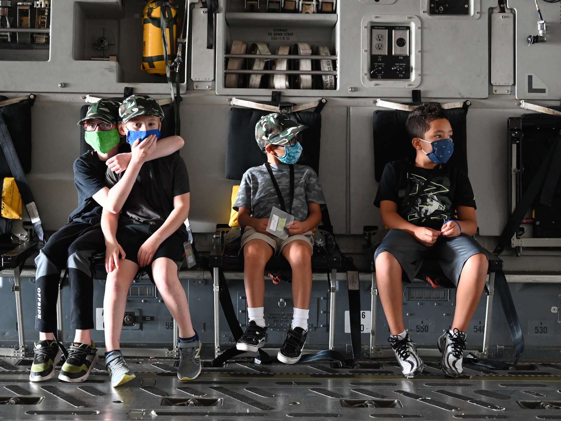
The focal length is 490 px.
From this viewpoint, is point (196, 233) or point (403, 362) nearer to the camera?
point (403, 362)

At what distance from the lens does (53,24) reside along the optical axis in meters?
3.47

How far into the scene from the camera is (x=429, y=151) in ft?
9.94

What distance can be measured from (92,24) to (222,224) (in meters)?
1.87

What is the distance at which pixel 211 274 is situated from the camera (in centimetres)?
300

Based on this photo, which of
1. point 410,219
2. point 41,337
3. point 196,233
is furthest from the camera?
point 196,233

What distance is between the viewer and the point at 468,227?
290 centimetres

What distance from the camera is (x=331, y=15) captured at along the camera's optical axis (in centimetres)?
356

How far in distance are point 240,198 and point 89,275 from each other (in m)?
0.99

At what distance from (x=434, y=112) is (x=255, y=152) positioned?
120cm

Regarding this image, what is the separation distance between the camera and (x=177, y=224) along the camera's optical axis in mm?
2666

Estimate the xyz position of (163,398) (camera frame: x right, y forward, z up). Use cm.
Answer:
(-54, 228, -87)

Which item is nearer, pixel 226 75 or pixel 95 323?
pixel 95 323

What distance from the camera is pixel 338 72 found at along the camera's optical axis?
351 centimetres

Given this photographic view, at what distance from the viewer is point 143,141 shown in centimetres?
268

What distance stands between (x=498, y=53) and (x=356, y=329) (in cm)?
226

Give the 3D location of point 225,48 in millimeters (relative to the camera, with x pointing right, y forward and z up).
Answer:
(-403, 3571, 1182)

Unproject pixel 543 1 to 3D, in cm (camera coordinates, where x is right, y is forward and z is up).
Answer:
(191, 351, 151)

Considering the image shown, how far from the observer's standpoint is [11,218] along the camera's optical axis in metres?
3.33

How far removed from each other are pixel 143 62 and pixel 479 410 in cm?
316

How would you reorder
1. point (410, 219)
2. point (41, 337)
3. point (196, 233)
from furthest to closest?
point (196, 233)
point (410, 219)
point (41, 337)

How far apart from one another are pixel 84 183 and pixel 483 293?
2.51m

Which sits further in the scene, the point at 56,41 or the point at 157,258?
the point at 56,41
